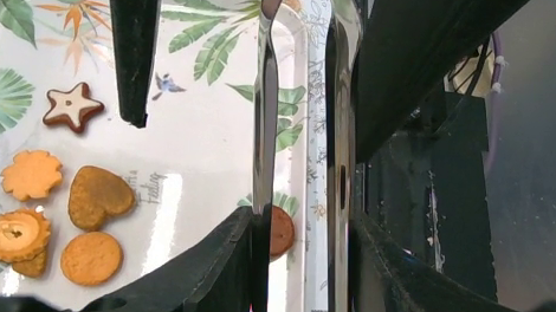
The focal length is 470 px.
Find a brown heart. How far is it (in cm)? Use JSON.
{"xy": [101, 195], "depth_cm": 36.4}
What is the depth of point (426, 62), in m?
0.102
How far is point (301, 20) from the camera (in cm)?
47.4
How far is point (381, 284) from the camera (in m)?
0.088
